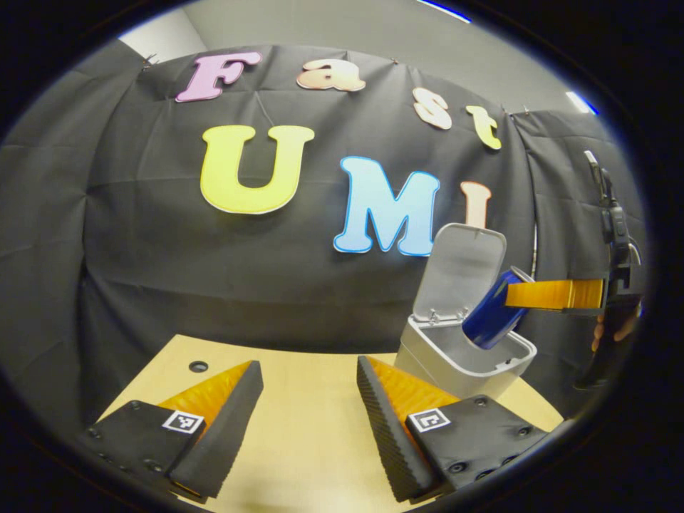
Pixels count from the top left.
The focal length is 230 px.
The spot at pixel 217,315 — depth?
63.5 centimetres

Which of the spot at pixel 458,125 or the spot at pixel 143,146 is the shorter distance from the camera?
The spot at pixel 143,146

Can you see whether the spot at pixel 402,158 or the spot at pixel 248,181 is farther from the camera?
The spot at pixel 402,158

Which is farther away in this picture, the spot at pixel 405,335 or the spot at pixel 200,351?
The spot at pixel 200,351

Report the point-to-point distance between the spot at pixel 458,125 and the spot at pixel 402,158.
44.2 centimetres

